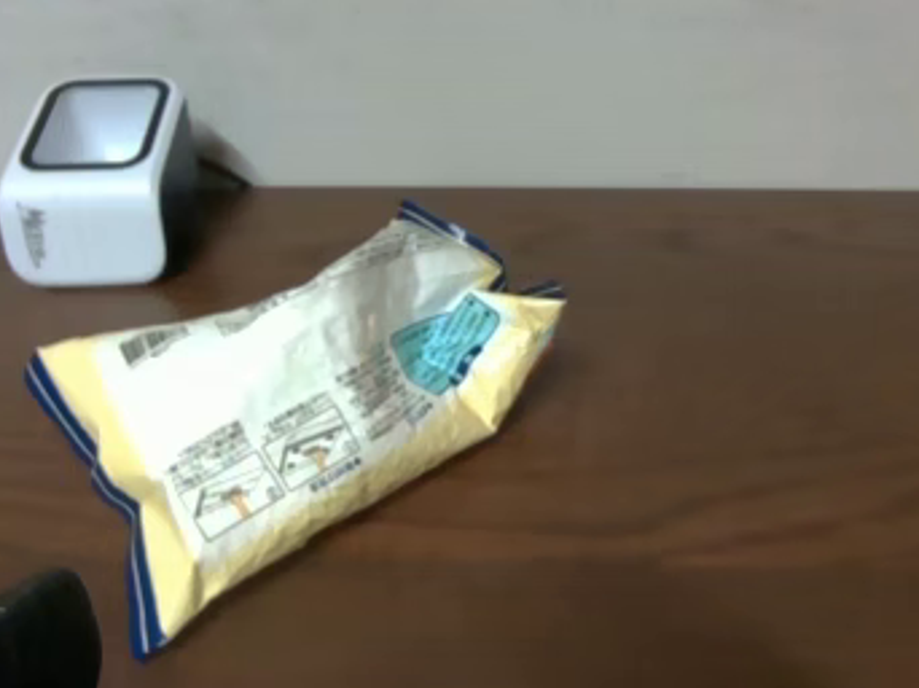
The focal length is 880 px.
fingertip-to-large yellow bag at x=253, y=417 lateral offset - Left by 100 millimeters
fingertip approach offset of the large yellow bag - 202 millimeters
